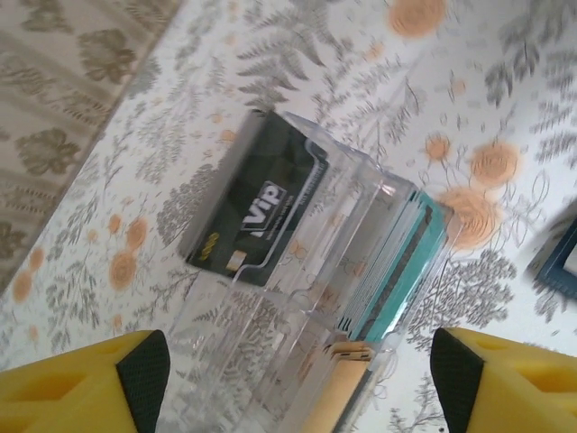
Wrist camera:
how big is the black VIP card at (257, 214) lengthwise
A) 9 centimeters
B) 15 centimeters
A
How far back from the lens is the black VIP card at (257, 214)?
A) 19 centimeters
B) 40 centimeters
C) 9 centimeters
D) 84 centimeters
A
